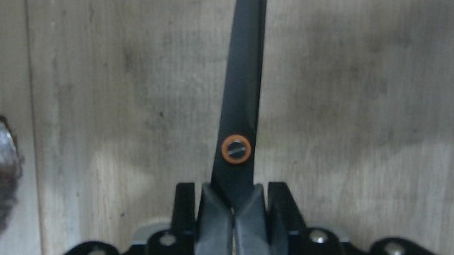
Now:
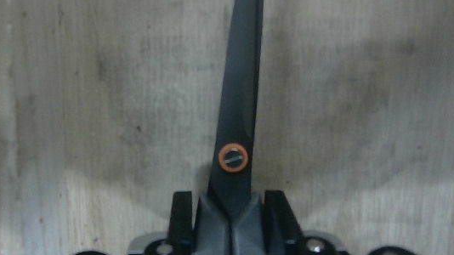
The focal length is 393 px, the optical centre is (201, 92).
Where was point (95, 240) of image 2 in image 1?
[122, 214]
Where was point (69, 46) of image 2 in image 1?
[99, 40]
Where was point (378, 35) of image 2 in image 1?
[378, 29]
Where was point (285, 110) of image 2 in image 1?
[293, 97]
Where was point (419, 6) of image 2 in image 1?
[415, 2]
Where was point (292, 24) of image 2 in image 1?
[300, 19]
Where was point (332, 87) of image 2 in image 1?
[336, 77]
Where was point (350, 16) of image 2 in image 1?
[352, 12]
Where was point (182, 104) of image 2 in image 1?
[200, 93]
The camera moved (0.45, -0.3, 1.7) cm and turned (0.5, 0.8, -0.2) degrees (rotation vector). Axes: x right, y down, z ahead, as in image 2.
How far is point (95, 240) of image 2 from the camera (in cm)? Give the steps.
Match in image 1: (122, 214)
Lens distortion: small
Without the rotation = (122, 214) rotated by (-0.5, -0.8, 0.2) degrees = (116, 218)
Parallax in y = 218 - 240 = -22 px
Pixels from centre = 218 - 92 = 126 px
Depth = (focal length × move down - pixels from centre × move ahead) / parallax = (393 × (-0.3) - 126 × 1.7) / (-22) = (-117.9 - 214.2) / (-22) = -332.1 / (-22) = 15.1 cm
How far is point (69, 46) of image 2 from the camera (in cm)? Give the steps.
Match in image 1: (99, 40)
Lens distortion: small
Without the rotation = (99, 40) rotated by (-0.5, -0.8, 0.2) degrees = (93, 43)
Parallax in x = 93 - 69 = 24 px
Pixels from centre = 93 - 201 = -108 px
Depth = (focal length × move right - pixels from centre × move ahead) / parallax = (393 × 0.45 - (-108) × 1.7) / 24 = (176.85 - (-183.6)) / 24 = 360.45 / 24 = 15.0 cm
